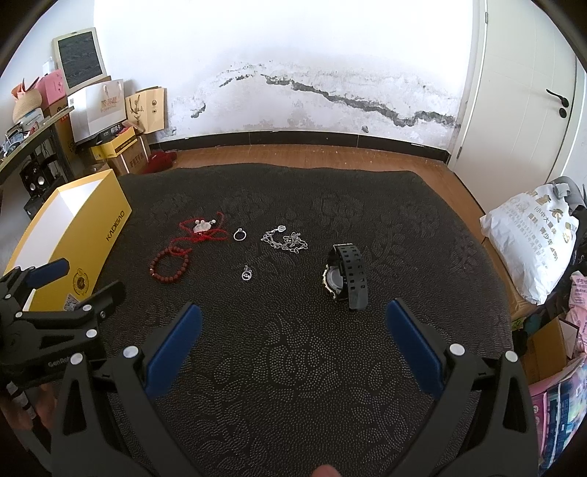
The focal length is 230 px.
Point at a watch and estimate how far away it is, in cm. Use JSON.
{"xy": [343, 277], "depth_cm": 22.7}
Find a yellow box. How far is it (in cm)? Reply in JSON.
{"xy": [123, 141], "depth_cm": 101.9}
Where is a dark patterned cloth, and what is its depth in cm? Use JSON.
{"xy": [288, 383], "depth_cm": 19.8}
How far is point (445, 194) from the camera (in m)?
1.201
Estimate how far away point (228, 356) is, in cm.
21.5
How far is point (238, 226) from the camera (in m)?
0.350
